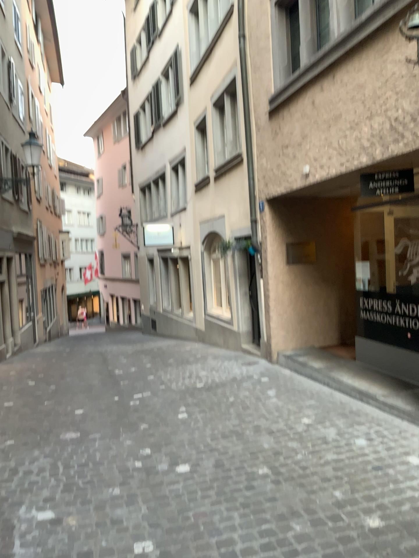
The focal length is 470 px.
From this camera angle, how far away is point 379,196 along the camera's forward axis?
16.0ft

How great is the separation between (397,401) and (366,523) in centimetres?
225

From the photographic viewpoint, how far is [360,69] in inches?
177

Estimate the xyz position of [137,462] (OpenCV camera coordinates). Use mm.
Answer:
(-592, 1502, 3812)

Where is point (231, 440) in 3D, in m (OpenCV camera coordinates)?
(0.18, 1.44, 4.13)

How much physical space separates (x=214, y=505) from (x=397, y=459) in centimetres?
143

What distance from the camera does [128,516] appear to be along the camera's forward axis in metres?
2.96

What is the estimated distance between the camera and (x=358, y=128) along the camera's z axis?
459 centimetres

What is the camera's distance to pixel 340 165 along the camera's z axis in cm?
489

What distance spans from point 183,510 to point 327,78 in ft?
14.1

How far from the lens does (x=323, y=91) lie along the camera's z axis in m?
5.00

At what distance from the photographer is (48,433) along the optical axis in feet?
14.9

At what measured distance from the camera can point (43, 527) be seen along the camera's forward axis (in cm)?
285

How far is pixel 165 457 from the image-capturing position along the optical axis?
3.87 meters

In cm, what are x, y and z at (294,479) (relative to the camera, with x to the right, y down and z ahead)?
(59, 142, 330)
